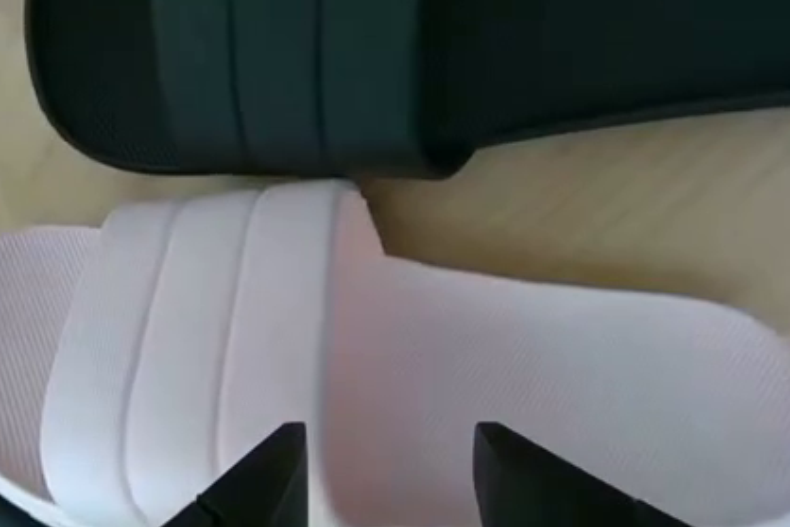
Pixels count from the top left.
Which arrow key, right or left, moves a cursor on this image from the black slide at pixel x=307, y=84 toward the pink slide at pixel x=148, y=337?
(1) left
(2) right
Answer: 1
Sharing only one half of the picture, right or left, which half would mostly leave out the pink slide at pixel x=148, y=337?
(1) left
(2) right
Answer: 2
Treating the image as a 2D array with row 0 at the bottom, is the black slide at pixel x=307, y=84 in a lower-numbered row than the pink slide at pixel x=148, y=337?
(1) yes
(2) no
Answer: 2
